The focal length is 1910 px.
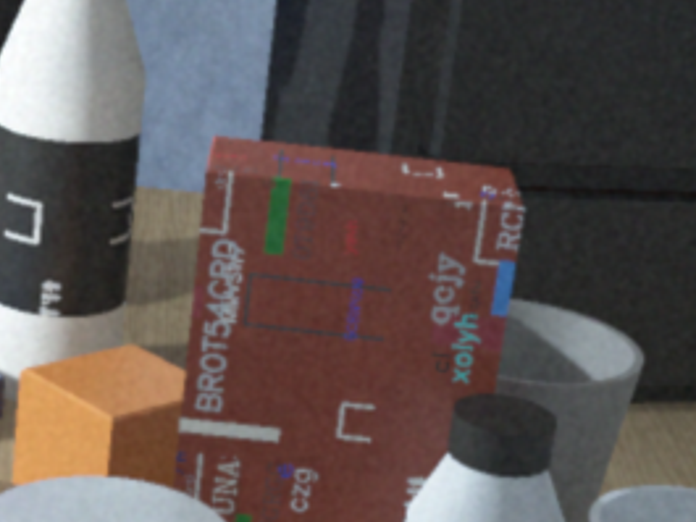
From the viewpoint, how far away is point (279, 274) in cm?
55.8

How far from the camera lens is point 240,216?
553 millimetres

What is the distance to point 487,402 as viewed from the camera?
553 millimetres

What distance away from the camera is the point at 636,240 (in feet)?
2.74

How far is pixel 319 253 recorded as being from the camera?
21.91 inches

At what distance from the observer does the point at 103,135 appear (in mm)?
761

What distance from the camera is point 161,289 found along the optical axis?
0.95 m
